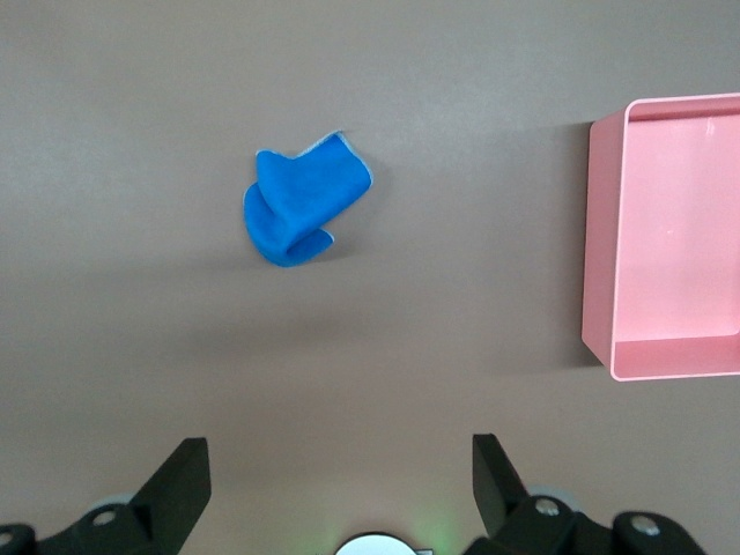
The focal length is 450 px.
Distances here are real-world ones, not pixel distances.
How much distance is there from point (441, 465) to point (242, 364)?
13.17 inches

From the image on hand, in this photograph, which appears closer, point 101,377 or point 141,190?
point 141,190

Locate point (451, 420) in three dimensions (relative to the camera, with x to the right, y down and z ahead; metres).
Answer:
(0.116, 0.209, 0.661)

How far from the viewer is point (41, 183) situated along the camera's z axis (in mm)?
594

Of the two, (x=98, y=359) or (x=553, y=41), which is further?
(x=98, y=359)

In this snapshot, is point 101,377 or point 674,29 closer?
point 674,29

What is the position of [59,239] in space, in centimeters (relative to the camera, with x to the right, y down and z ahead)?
(-43.2, -5.4, 61.1)

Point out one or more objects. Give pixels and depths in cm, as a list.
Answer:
- cloth [298, 211]: 52.1 cm

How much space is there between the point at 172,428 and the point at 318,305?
0.30 meters

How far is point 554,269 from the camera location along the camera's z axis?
0.61m

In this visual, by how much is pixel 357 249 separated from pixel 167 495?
0.50 metres

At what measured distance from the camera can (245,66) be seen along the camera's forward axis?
559mm

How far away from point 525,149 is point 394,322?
28.7 centimetres

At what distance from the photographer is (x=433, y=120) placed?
570mm

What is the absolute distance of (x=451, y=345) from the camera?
0.64 metres

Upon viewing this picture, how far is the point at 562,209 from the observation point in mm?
592

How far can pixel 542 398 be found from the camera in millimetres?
651

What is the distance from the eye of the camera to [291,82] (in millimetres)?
563
